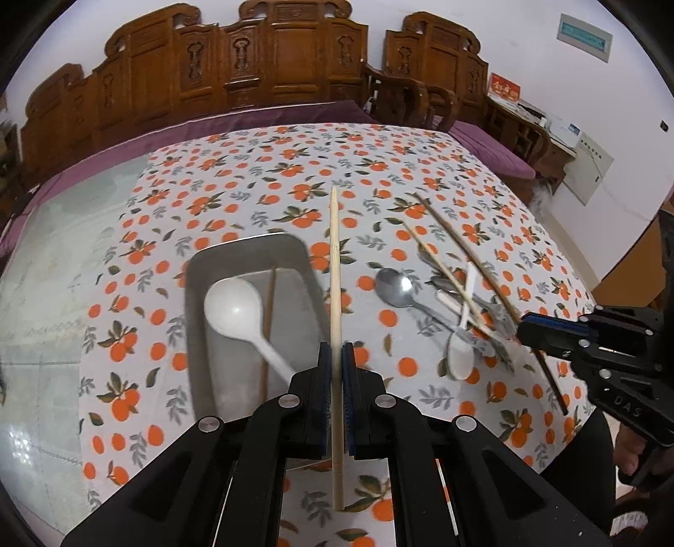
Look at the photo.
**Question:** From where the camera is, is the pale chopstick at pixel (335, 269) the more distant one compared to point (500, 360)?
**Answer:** No.

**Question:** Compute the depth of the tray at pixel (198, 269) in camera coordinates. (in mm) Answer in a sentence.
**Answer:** From the viewpoint of this photo, the tray at pixel (198, 269) is 233 mm away.

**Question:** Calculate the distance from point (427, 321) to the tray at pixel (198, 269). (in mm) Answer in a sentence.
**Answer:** A straight line from point (427, 321) to the tray at pixel (198, 269) would be 250 mm long.

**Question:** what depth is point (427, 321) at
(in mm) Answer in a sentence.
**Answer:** The estimated depth of point (427, 321) from the camera is 276 mm.

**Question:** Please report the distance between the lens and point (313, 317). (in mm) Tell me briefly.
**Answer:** The photo places point (313, 317) at a depth of 264 mm.

